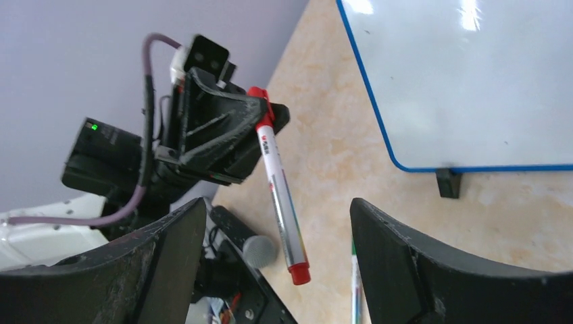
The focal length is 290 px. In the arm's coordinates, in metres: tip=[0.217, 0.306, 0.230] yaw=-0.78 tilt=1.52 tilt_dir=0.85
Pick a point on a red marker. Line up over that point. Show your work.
Red marker: pixel (280, 196)
Where the gripper would land: (288, 208)
Error right in the image: about -0.005 m
Error up in the image: about 0.009 m
Image right, in the arm's axes = (cos(yaw), sin(yaw)) = (cos(-0.78), sin(-0.78)) = (0.711, -0.703)
Image up, in the arm's axes = (-sin(yaw), cos(yaw)) = (0.703, 0.711)
Move = error right * image right + error up * image up = -0.005 * (0.711, -0.703) + 0.009 * (0.703, 0.711) = (0.003, 0.010) m
Goal = tip + move = (0.217, 0.306) + (0.003, 0.010) = (0.220, 0.316) m
Distance to move = sqrt(0.003^2 + 0.010^2) = 0.010 m
Lined up to begin with (within 0.02 m)? 0.010 < 0.02, so yes
